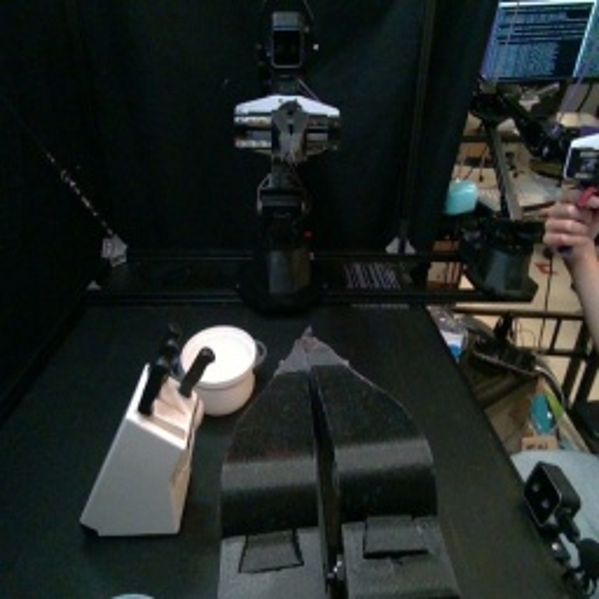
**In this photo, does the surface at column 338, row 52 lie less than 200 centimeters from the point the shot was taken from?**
Yes

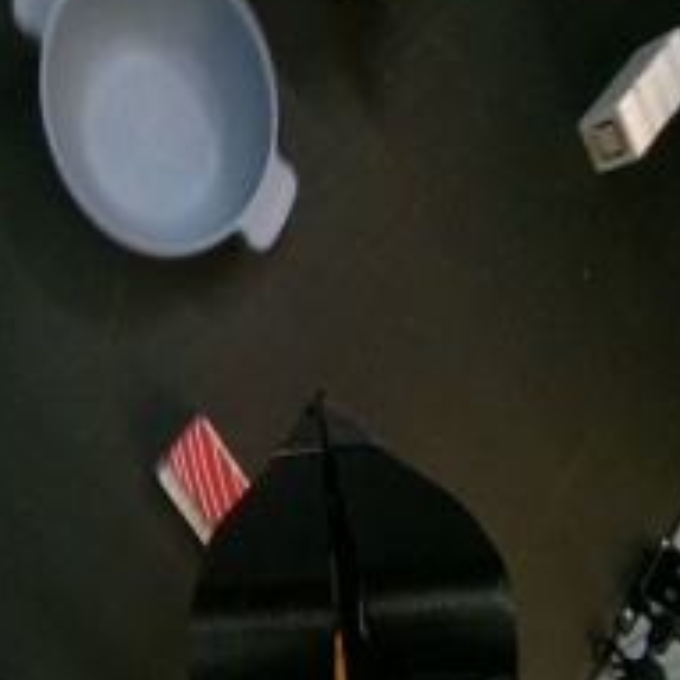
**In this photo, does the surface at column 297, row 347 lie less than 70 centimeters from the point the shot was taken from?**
Yes

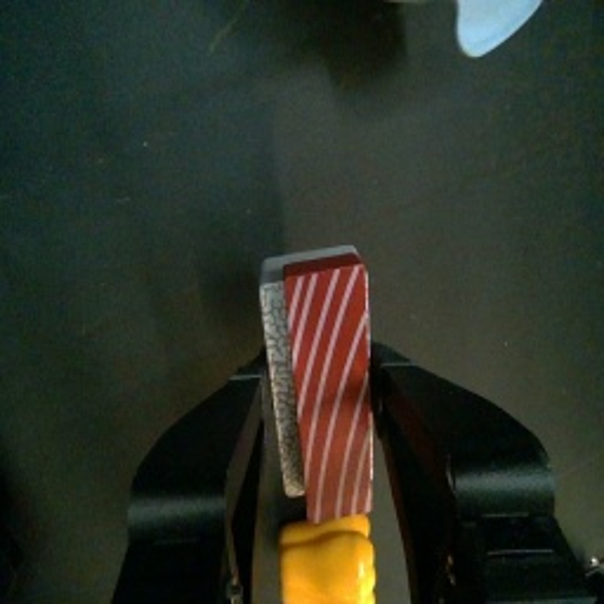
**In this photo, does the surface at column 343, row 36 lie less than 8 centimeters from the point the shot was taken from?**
No

